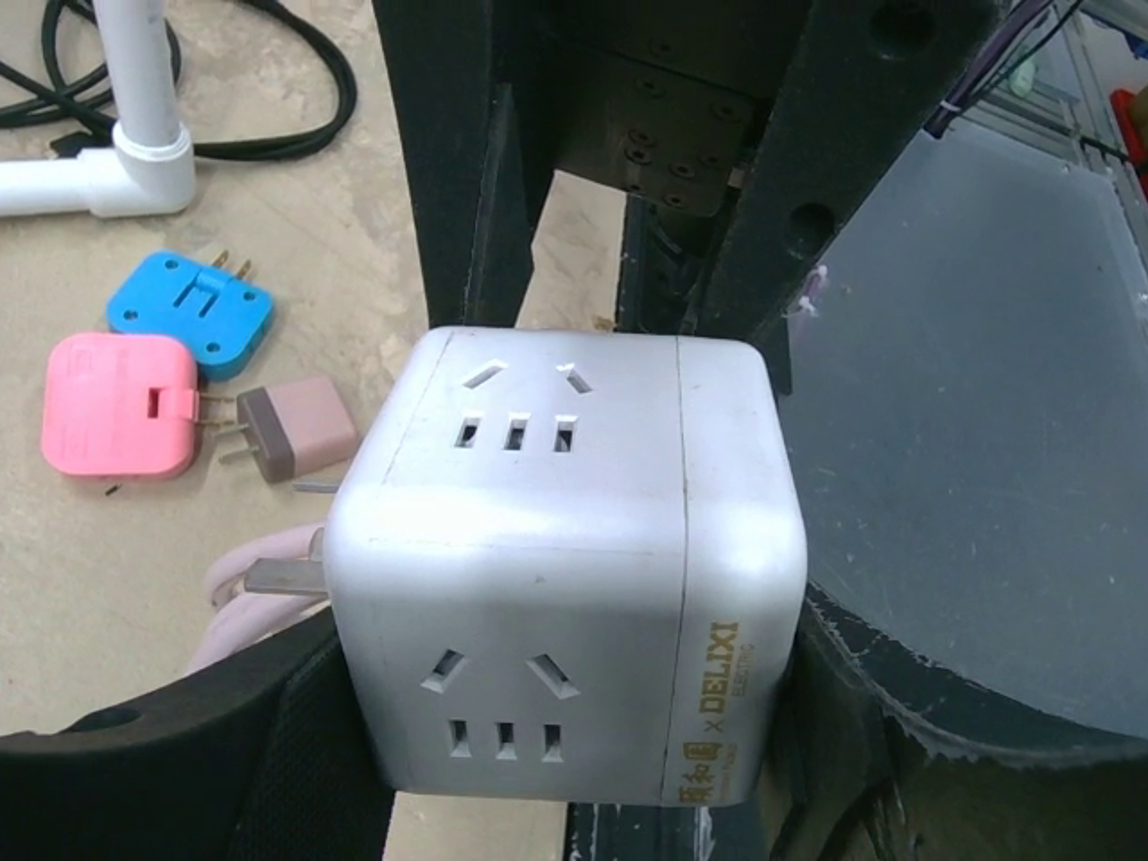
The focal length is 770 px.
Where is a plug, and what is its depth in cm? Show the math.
Position in the image: (182, 300)
Endpoints: (132, 272), (262, 338)
Apparent size = sqrt((262 - 132)^2 + (338 - 272)^2) = 146 px
Real size ≈ 6.9 cm
Depth = focal length * real size / apparent size = 770 * 6.9 / 146 = 36.4 cm
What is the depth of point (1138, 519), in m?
0.588
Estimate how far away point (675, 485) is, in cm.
9.4
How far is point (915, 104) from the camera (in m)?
0.102
